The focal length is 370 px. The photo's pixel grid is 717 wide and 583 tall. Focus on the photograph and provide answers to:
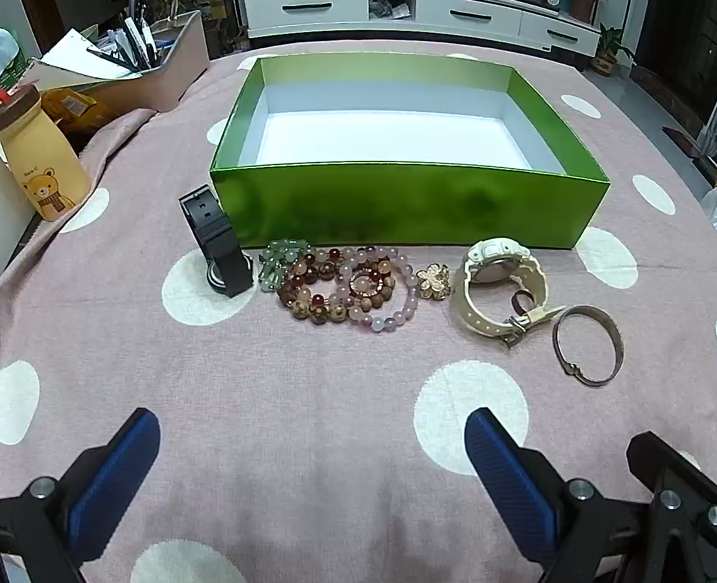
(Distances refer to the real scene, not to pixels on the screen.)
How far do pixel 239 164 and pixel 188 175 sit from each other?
88 mm

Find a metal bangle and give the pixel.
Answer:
(588,345)

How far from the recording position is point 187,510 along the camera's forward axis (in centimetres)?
16.0

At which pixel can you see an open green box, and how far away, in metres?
(407, 208), 0.237 metres

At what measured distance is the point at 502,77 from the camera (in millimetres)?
338

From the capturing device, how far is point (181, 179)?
0.312 metres

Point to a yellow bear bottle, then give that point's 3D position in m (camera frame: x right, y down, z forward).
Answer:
(38, 157), at (-0.294, -0.132, 0.235)

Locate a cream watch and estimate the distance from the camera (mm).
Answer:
(500,290), 250 mm

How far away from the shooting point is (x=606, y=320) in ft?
0.776

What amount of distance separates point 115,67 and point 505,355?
0.501 m

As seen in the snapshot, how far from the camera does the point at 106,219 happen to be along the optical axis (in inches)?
11.12

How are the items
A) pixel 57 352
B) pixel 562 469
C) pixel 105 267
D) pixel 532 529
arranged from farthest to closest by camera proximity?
1. pixel 105 267
2. pixel 57 352
3. pixel 562 469
4. pixel 532 529

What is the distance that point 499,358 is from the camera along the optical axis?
221mm

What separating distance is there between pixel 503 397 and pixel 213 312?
193 millimetres

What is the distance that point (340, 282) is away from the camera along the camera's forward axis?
0.765 feet

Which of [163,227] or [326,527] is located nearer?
[326,527]

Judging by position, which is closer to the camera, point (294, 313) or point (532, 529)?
point (532, 529)

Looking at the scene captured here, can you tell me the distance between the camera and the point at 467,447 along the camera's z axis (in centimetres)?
11.1

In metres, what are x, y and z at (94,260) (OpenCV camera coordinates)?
(-0.221, -0.029, 0.255)

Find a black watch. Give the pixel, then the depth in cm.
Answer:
[218, 245], 20.6 cm

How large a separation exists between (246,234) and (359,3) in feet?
5.883

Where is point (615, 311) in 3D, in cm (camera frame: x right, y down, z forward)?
(20.6, 1.4, 24.4)
